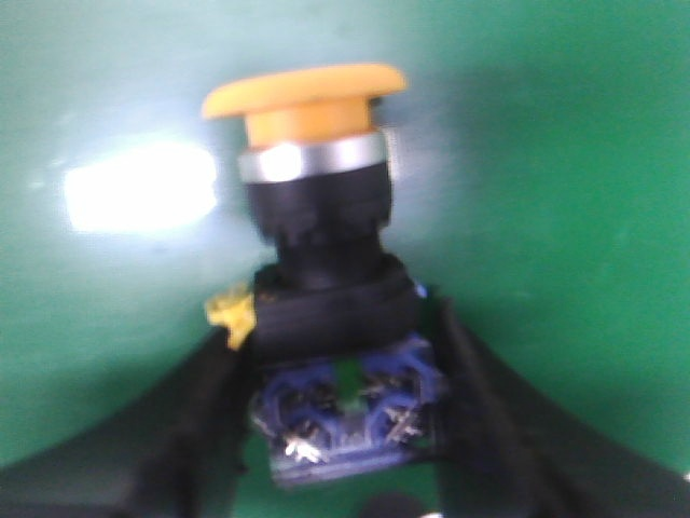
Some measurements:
- pixel 134,92 further than 20 cm from cam
(A) Yes
(B) No
- (B) No
- From where this photo was taken, how far away is pixel 621,469?
(A) 19.0 cm
(B) 6.8 cm
(C) 4.1 cm
(D) 11.4 cm
- (B) 6.8 cm
- How far is pixel 589,63 from where the picture was taken?
(A) 12.3 cm
(B) 49.2 cm
(C) 98.3 cm
(D) 24.6 cm
- (A) 12.3 cm
